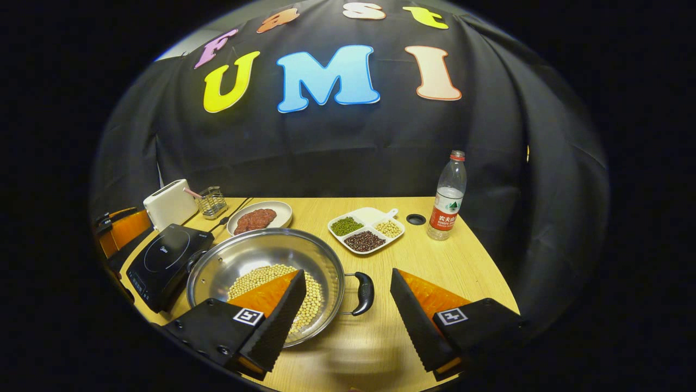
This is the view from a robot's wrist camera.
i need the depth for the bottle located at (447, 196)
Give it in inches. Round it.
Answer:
13 in
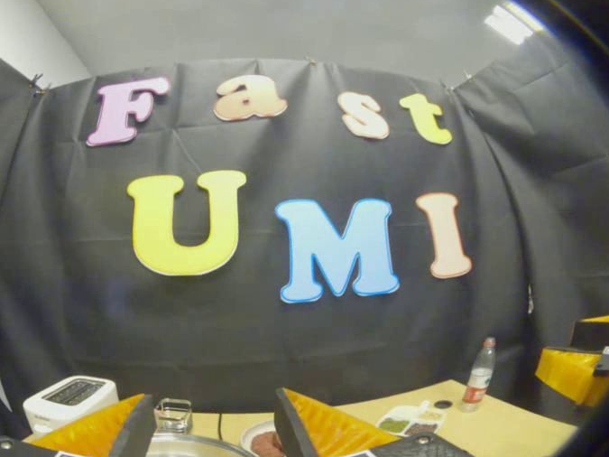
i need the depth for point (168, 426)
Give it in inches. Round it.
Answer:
18 in
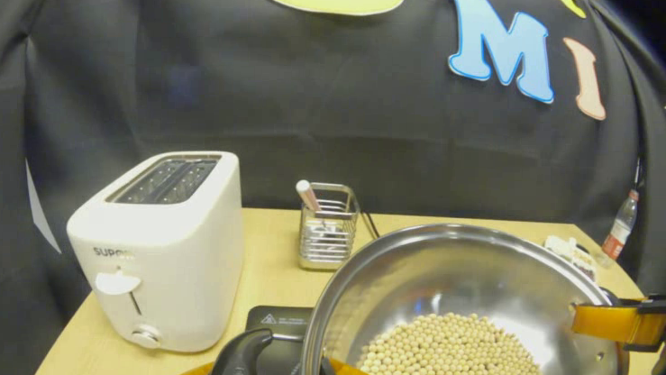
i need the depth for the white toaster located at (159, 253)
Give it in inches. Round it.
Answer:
7 in
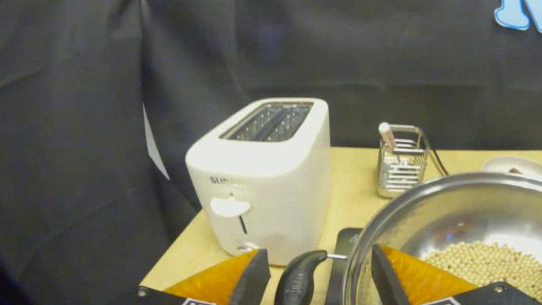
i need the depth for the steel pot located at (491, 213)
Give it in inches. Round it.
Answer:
7 in
